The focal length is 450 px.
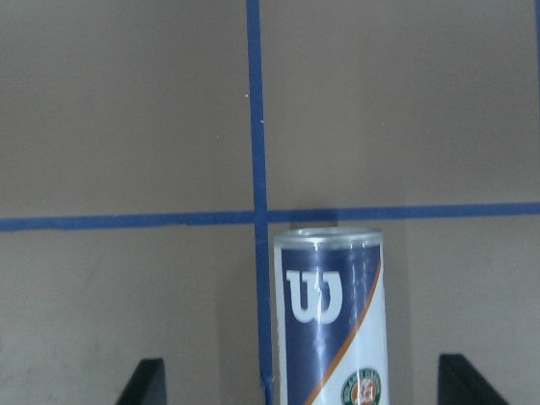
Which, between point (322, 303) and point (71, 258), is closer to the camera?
point (322, 303)

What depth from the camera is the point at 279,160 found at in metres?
0.338

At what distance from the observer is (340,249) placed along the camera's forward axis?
0.265m

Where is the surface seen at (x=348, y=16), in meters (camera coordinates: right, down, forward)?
(0.060, -0.142, 0.344)

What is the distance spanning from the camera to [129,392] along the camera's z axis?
12.2 cm

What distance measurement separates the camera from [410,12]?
35.0 cm

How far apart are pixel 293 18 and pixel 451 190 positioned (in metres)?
0.180

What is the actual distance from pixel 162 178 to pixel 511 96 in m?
0.281

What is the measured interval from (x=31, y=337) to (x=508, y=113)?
399 millimetres

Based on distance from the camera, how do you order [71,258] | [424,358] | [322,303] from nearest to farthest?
[322,303]
[71,258]
[424,358]

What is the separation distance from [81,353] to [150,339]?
0.164 ft

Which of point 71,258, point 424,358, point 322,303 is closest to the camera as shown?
point 322,303

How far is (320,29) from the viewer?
1.122ft

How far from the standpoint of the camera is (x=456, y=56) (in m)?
0.354

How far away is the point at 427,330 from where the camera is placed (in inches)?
13.69

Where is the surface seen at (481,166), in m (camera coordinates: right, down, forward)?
(0.167, -0.029, 0.355)

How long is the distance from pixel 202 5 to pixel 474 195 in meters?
0.255

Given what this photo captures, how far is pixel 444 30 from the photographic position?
0.353m

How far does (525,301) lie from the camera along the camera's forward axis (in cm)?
35.7

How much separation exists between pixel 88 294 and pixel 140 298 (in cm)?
3.7

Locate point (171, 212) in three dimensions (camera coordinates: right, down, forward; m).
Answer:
(-0.073, 0.007, 0.329)

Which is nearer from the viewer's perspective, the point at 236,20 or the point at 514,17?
the point at 236,20
